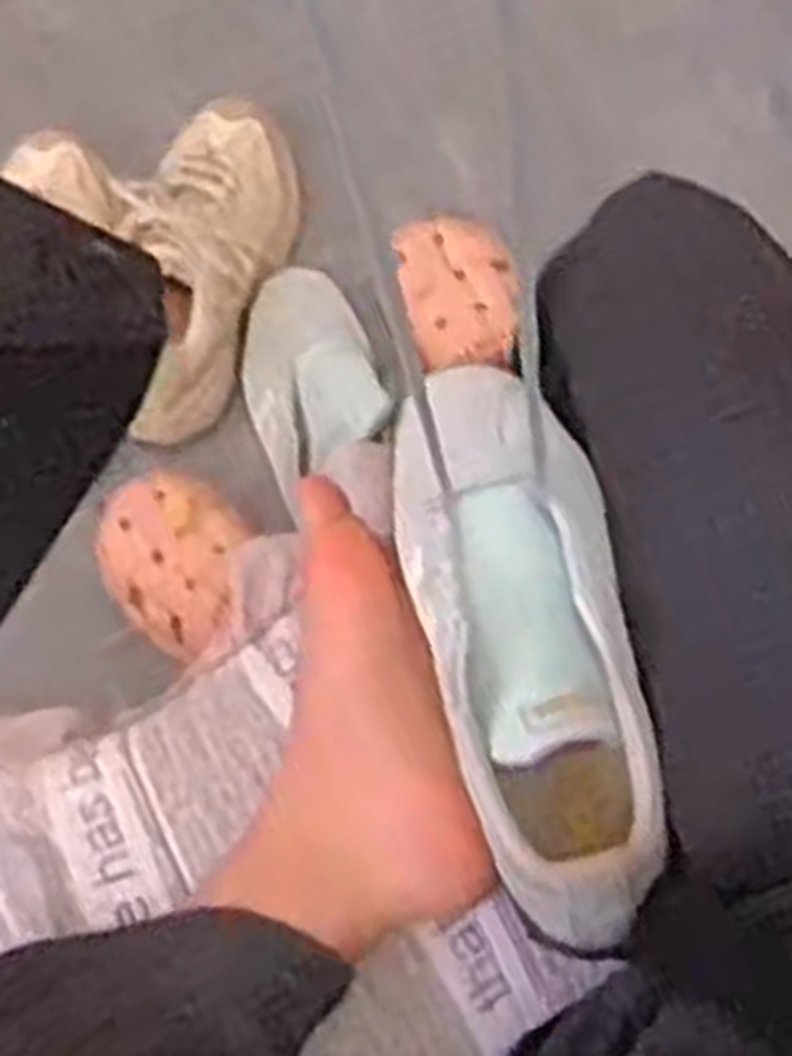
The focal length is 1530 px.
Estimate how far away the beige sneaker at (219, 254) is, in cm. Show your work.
Edge pixels: (265, 110), (129, 436)
Physical size across the line of sight ~ 25.3 cm
Size in the image = sqrt((265 - 129)**2 + (436 - 110)**2) = 353 px
Depth = focal length * physical size / size in the image = 1530 * 25.3 / 353 = 109.7 cm
